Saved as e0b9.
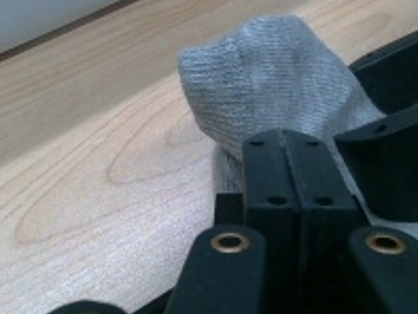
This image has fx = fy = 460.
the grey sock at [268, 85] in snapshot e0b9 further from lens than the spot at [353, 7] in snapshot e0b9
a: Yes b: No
b

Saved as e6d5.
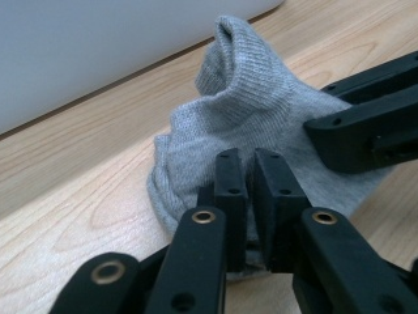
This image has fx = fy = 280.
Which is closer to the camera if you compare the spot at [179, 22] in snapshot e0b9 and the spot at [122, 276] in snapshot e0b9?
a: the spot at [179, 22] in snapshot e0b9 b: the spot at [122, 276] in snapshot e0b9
b

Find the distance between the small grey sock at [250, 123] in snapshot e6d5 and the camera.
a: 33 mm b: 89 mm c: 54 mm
b

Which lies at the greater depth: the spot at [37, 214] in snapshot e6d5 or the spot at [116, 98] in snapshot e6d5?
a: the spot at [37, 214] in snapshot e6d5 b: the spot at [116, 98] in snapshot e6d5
b

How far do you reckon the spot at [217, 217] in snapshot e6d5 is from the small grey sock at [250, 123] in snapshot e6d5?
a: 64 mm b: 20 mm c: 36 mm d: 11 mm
c

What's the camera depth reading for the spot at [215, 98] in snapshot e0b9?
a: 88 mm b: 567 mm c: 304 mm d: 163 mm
a

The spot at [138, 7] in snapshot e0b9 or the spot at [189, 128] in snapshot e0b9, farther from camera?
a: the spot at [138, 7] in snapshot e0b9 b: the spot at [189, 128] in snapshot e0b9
a

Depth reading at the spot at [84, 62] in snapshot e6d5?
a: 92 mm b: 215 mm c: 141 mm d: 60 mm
c

